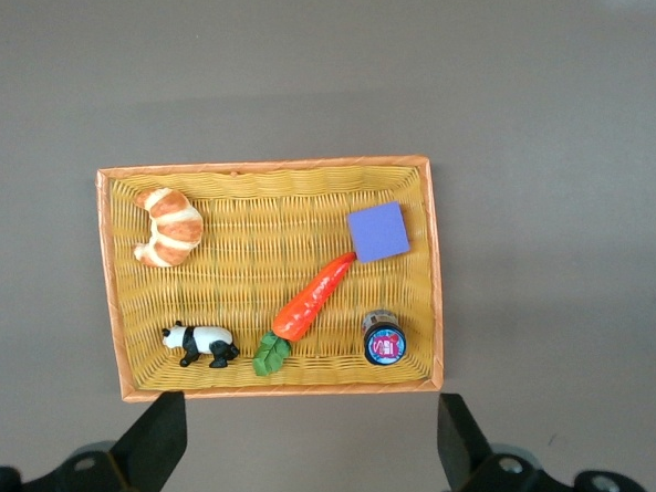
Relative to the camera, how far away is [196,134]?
0.568 m

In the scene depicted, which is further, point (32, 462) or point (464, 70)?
point (32, 462)

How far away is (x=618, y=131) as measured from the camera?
556 millimetres

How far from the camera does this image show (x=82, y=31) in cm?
56.5

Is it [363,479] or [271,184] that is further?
[363,479]

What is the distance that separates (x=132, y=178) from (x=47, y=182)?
0.146 meters

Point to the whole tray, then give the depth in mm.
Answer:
[269,263], 570 mm

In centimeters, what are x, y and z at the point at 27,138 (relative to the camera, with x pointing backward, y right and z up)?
(-57.3, -39.6, 14.1)

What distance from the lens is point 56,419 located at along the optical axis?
1.937ft

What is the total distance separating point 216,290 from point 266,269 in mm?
72

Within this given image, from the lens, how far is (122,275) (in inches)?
20.97

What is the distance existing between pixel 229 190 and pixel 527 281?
0.411 meters

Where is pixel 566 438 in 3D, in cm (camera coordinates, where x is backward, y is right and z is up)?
(-57.7, 33.2, -26.8)

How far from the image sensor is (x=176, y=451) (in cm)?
14.2

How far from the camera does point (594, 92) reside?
555mm

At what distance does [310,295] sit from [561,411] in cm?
38.5

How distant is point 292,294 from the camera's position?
572 millimetres
